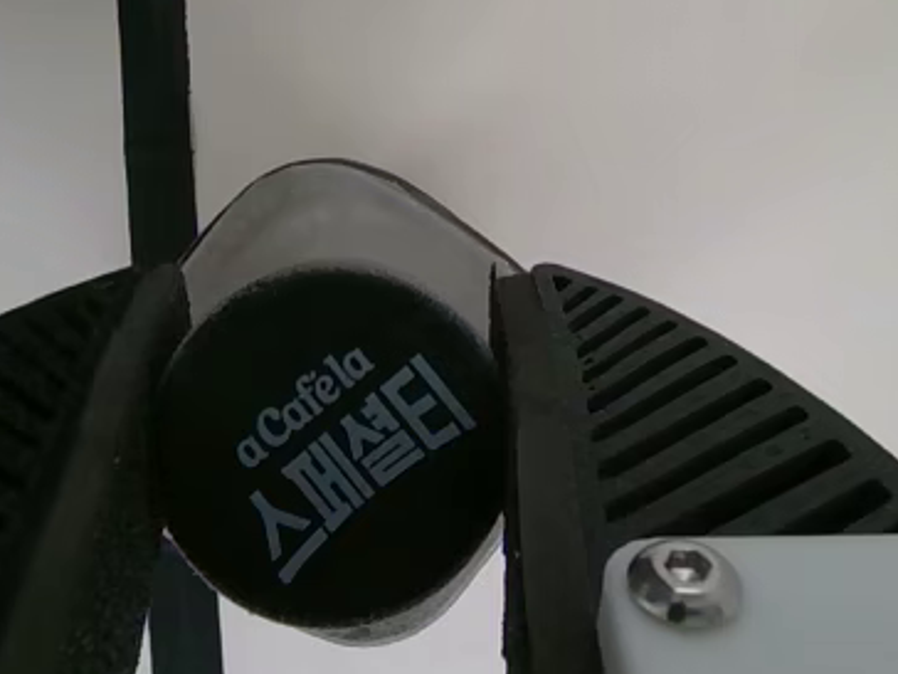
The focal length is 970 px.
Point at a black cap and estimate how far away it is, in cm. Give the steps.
Pixel: (329, 411)
Edge pixels: (329, 267), (329, 628)
Apparent span = 628 - 267 = 361 px
True span ≈ 3.7 cm
Distance = focal length * true span / apparent span = 970 * 3.7 / 361 = 9.9 cm
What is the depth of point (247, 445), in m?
0.100
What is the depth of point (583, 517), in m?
0.076
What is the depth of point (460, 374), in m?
0.099
